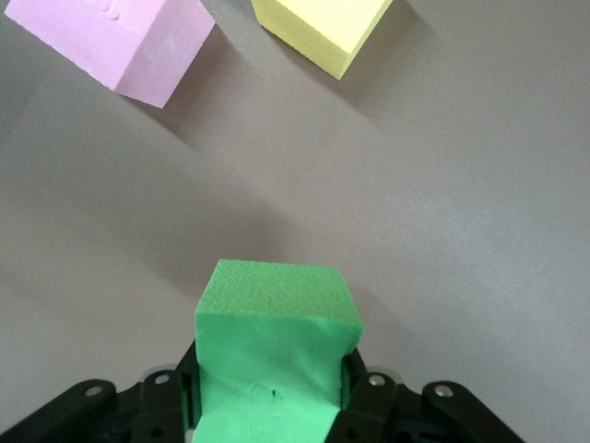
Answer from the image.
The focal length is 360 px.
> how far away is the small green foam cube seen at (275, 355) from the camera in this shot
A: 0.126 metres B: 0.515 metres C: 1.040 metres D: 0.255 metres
A
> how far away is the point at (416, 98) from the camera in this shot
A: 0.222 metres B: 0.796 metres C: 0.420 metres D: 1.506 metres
A
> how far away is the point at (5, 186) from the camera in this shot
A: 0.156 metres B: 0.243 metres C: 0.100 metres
B
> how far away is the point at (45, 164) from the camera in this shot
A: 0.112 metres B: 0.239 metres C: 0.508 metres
B
